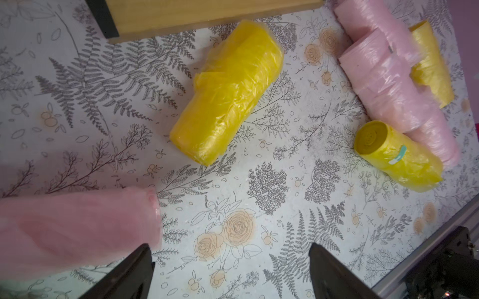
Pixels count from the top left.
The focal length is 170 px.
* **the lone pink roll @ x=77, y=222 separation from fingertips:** 11.0 centimetres
